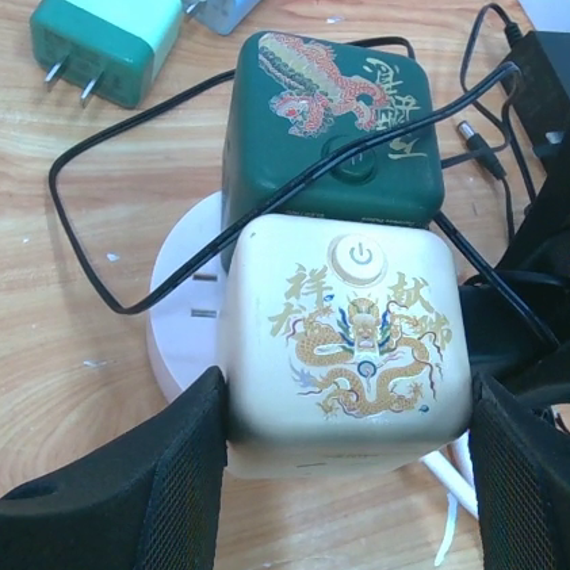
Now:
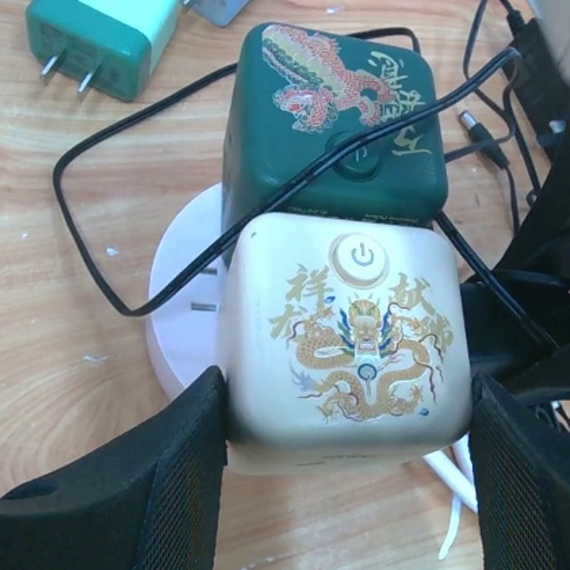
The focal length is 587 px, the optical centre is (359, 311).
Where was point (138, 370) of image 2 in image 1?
[137, 375]
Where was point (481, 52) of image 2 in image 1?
[478, 63]
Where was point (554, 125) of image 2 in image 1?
[551, 136]
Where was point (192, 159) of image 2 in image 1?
[192, 166]
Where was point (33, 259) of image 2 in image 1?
[34, 264]
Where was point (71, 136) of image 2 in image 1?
[71, 141]
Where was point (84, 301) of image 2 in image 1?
[84, 306]
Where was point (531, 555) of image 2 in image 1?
on the gripper
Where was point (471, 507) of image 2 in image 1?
[470, 508]
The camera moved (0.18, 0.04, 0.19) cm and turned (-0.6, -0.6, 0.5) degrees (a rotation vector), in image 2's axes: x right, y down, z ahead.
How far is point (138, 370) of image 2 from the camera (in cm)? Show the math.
In image 1: (137, 375)
Lens distortion: small
With the camera's turn undone = (137, 375) rotated by (0.6, 0.6, -0.5) degrees = (145, 370)
Disparity in x = 145 - 138 = 7 px, too small to triangulate
Depth ≈ 20.0 cm
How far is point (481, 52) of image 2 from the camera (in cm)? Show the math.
In image 1: (478, 63)
Lens distortion: small
With the camera's turn undone = (478, 63) rotated by (0.6, 0.6, -0.5) degrees = (483, 54)
Disparity in x = 483 - 481 = 2 px, too small to triangulate
Depth ≈ 31.9 cm
